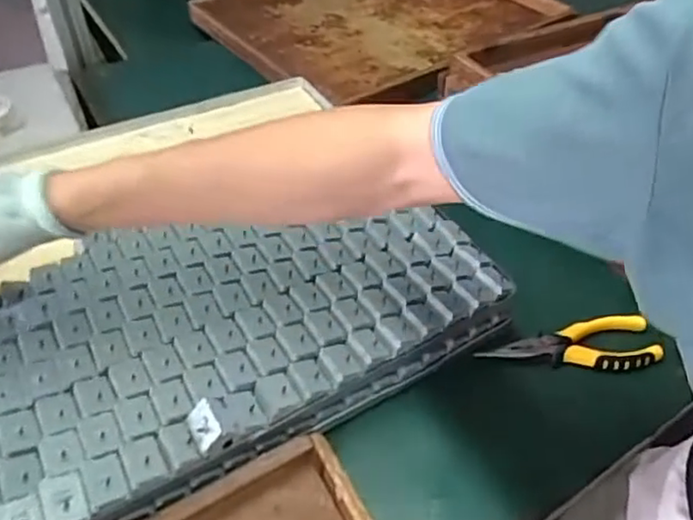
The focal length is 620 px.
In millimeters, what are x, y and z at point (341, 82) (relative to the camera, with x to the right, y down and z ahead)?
(-6, -241, 826)

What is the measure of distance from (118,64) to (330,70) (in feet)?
1.014

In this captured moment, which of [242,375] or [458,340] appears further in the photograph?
[458,340]

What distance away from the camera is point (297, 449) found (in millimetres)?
458

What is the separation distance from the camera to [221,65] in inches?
35.72

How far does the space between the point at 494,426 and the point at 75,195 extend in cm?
34.9

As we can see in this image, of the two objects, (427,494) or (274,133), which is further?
(427,494)

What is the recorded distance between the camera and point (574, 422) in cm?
50.0

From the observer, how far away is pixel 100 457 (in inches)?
16.62

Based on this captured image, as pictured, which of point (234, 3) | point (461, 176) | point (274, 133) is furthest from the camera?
point (234, 3)

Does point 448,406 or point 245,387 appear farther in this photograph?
point 448,406

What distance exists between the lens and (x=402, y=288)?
52.2cm

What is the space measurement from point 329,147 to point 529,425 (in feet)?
0.909

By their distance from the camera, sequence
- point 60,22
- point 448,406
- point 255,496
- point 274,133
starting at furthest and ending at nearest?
1. point 60,22
2. point 448,406
3. point 255,496
4. point 274,133

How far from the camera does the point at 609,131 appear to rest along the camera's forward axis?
0.819 feet

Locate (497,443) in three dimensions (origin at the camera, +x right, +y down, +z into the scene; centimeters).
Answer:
(11.8, 14.0, 49.3)

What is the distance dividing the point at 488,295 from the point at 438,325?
0.180 ft

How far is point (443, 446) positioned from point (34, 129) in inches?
23.29

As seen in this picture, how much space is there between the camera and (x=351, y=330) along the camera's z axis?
1.607ft

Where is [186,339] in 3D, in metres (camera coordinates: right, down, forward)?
(-0.118, 0.057, 0.481)

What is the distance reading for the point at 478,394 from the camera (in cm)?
51.7

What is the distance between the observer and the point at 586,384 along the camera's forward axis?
0.523 metres

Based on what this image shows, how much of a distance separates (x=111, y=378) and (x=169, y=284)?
0.087 metres
